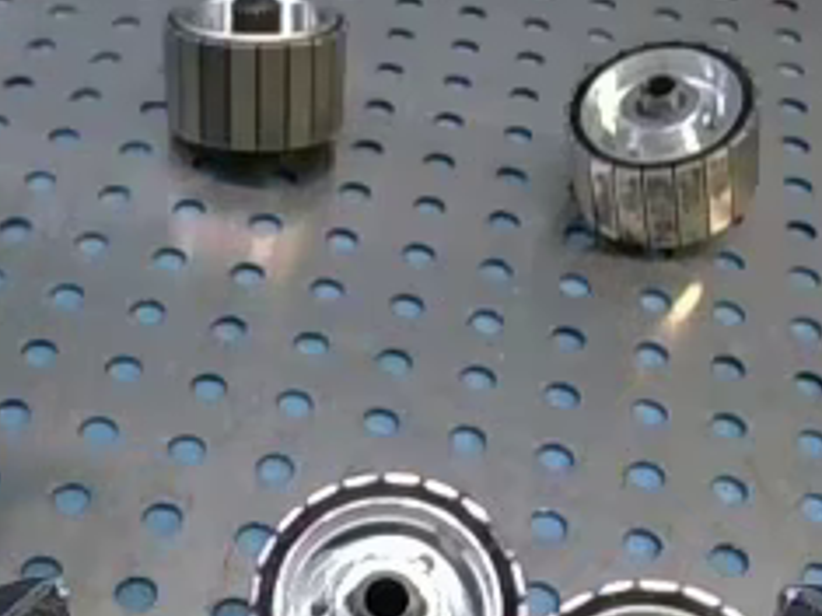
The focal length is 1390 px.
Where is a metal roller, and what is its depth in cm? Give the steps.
Location: (253, 54)
Opposite edges: (166, 68), (344, 68)
Size in pixels = 344 - 166 = 178 px
Real size ≈ 3.5 cm
Distance from the camera = focal length × real size / size in pixels = 1390 × 3.5 / 178 = 27.3 cm
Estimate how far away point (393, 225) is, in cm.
28.0
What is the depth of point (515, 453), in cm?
24.1
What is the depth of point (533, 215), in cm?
28.6
